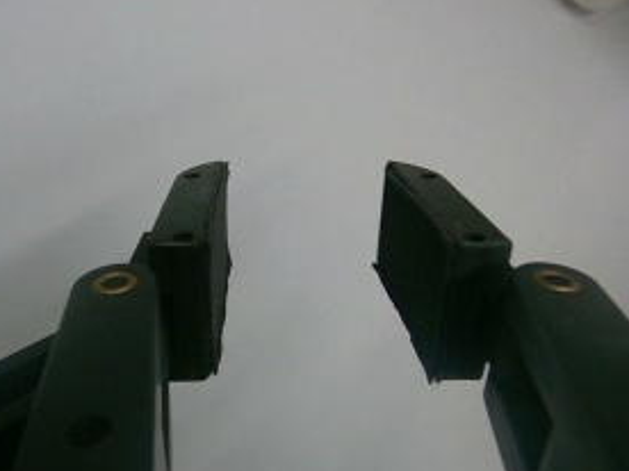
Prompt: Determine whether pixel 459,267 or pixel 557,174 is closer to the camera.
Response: Pixel 459,267.

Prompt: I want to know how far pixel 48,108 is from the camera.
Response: Roughly 16.0 centimeters.

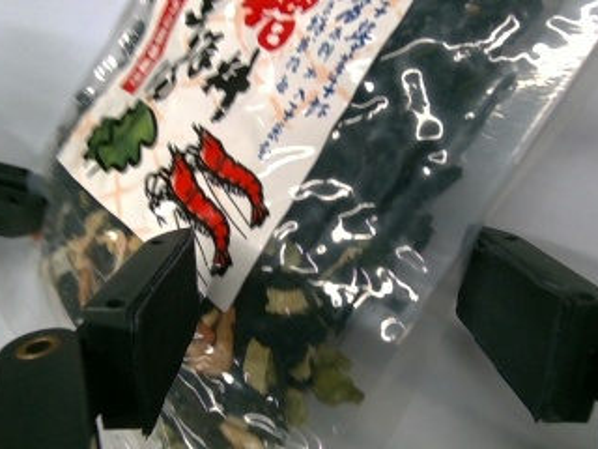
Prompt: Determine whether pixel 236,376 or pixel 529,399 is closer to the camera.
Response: Pixel 529,399.

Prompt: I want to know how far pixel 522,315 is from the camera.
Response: Roughly 7.3 centimeters.

